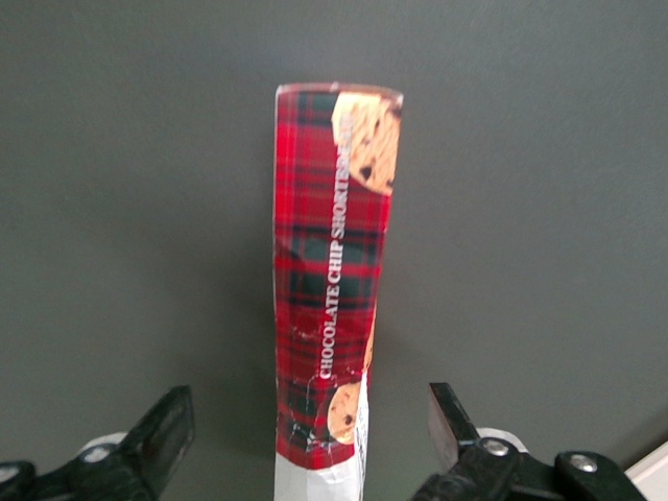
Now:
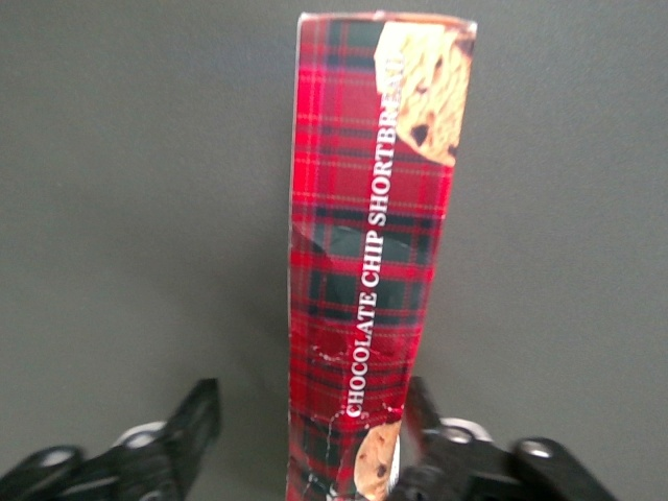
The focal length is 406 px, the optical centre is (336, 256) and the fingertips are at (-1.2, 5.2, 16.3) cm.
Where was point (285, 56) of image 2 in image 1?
[263, 89]
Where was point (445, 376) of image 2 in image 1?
[404, 349]
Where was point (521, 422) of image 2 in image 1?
[468, 386]
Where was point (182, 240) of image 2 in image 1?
[178, 243]
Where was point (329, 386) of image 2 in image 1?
[307, 356]
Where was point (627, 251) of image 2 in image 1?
[545, 244]
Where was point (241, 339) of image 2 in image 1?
[233, 326]
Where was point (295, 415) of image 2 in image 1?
[282, 380]
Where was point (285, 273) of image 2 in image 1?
[270, 272]
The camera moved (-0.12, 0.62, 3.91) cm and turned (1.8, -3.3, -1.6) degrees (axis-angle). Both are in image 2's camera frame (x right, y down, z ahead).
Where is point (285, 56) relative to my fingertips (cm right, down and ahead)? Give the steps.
In image 1: (263, 89)
Lens distortion: small
With the camera's turn undone = (263, 89) rotated by (-1.8, 3.3, 1.6) degrees = (292, 103)
Disparity in y = 103 - 56 = 47 px
Pixels from centre = 103 - 256 = -153 px
Depth = (focal length · move down - pixels from centre · move ahead) / disparity = (406 · 0.62 - (-153) · 3.91) / 47 = (251.72 - (-598.23)) / 47 = 849.95 / 47 = 18.1 cm
Right of the camera = (x - centre x) · depth / focal length = (285 - 336) · 18.1 / 406 = -2.3 cm
Down from the camera = (y - centre y) · depth / focal length = (56 - 256) · 18.1 / 406 = -8.9 cm
Offset = (right, down, depth) - fingertips = (-2.3, -8.9, 18.1) - (-1.2, 5.2, 16.3) = (-1.1, -14.1, 1.8) cm
Is that point where the fingertips would close? no
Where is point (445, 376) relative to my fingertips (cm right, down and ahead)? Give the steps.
In image 1: (404, 349)
Lens distortion: small
With the camera's turn undone = (404, 349) rotated by (-1.8, 3.3, 1.6) degrees = (426, 366)
Disparity in x = 426 - 445 = -19 px
Pixels from centre = 426 - 336 = 90 px
Depth = (focal length · move right - pixels from centre · move ahead) / disparity = (406 · (-0.12) - 90 · 3.91) / (-19) = (-48.72 - 351.9) / (-19) = -400.62 / (-19) = 21.1 cm
Right of the camera = (x - centre x) · depth / focal length = (445 - 336) · 21.1 / 406 = 5.7 cm
Down from the camera = (y - centre y) · depth / focal length = (376 - 256) · 21.1 / 406 = 6.2 cm
Offset = (right, down, depth) - fingertips = (5.7, 6.2, 21.1) - (-1.2, 5.2, 16.3) = (6.9, 1.0, 4.8) cm
Is that point where the fingertips would close? no
